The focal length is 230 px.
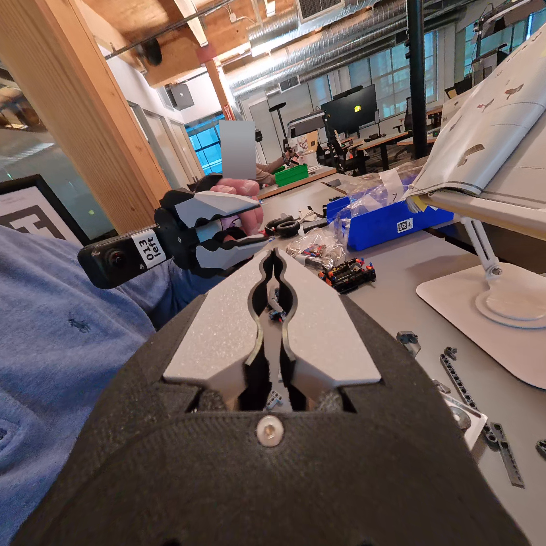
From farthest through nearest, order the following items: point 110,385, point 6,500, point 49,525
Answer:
point 6,500, point 110,385, point 49,525

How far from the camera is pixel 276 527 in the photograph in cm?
3.8

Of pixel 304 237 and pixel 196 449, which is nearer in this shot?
pixel 196 449

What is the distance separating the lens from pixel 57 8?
1.813ft

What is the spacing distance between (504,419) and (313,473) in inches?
12.53

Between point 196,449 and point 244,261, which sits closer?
point 196,449

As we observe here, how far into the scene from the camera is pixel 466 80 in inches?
159.44

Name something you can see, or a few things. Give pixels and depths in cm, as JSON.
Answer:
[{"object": "blue bin", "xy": [384, 224], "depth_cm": 59.3}, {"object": "long black beam", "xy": [455, 381], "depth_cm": 27.3}, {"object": "white stand", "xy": [472, 295], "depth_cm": 37.4}, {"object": "grey table", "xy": [399, 260], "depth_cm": 53.4}, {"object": "part-built black lego assembly", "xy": [347, 273], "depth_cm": 50.2}, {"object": "instruction book", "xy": [472, 148], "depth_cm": 28.5}]

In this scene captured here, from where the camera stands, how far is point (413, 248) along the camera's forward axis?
55.2cm

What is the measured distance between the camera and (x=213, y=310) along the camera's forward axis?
0.086 metres

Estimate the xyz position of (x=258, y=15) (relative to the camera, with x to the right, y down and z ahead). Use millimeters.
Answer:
(-236, -4072, 3627)

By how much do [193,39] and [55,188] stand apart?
3935mm

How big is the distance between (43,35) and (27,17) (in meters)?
0.038

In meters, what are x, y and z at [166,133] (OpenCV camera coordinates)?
(-2.158, -2.834, 4.655)

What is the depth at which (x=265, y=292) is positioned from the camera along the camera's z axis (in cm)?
10.9

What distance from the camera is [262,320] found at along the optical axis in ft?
1.657

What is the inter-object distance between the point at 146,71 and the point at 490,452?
6124 mm

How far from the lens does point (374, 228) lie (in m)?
0.596
